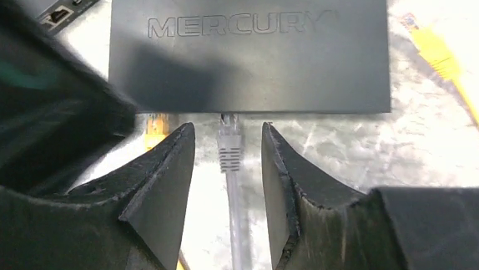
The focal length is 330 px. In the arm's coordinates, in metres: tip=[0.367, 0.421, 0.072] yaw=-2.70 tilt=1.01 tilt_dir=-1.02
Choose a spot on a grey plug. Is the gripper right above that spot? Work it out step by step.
Grey plug: pixel (229, 139)
Going straight down, the gripper lands at: (241, 132)
Offset right in the image ~ -0.006 m
Offset up in the image ~ -0.004 m
Image right, in the arm's axes = (cos(yaw), sin(yaw)) = (cos(-2.70), sin(-2.70)) = (-0.904, -0.427)
Image up, in the arm's axes = (-sin(yaw), cos(yaw)) = (0.427, -0.904)
Move = offset right * image right + offset up * image up = -0.006 * (-0.904, -0.427) + (-0.004) * (0.427, -0.904) = (0.004, 0.006) m
Target = tip + move = (0.367, 0.421) + (0.004, 0.006) = (0.371, 0.427) m
Length of the move = sqrt(0.004**2 + 0.006**2) = 0.007 m
Lined up (within 0.02 m)? 0.007 < 0.02, so yes
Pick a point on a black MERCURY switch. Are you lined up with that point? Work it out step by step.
Black MERCURY switch: pixel (249, 22)
Going straight down, the gripper lands at: (241, 132)
Offset right in the image ~ 0.006 m
Offset up in the image ~ 0.061 m
Image right, in the arm's axes = (cos(yaw), sin(yaw)) = (cos(-2.70), sin(-2.70)) = (-0.904, -0.427)
Image up, in the arm's axes = (-sin(yaw), cos(yaw)) = (0.427, -0.904)
Move = offset right * image right + offset up * image up = 0.006 * (-0.904, -0.427) + 0.061 * (0.427, -0.904) = (0.021, -0.058) m
Target = tip + move = (0.367, 0.421) + (0.021, -0.058) = (0.388, 0.363) m
Length of the move = sqrt(0.021**2 + (-0.058)**2) = 0.062 m
Lined up (within 0.02 m)? 0.062 >= 0.02, so no
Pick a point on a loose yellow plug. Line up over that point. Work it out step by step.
Loose yellow plug: pixel (428, 47)
Going straight down, the gripper lands at: (241, 132)
Offset right in the image ~ 0.097 m
Offset up in the image ~ 0.042 m
Image right, in the arm's axes = (cos(yaw), sin(yaw)) = (cos(-2.70), sin(-2.70)) = (-0.904, -0.427)
Image up, in the arm's axes = (-sin(yaw), cos(yaw)) = (0.427, -0.904)
Move = offset right * image right + offset up * image up = 0.097 * (-0.904, -0.427) + 0.042 * (0.427, -0.904) = (-0.070, -0.079) m
Target = tip + move = (0.367, 0.421) + (-0.070, -0.079) = (0.297, 0.342) m
Length of the move = sqrt((-0.070)**2 + (-0.079)**2) = 0.106 m
Lined up to begin with (within 0.02 m)? 0.106 >= 0.02, so no
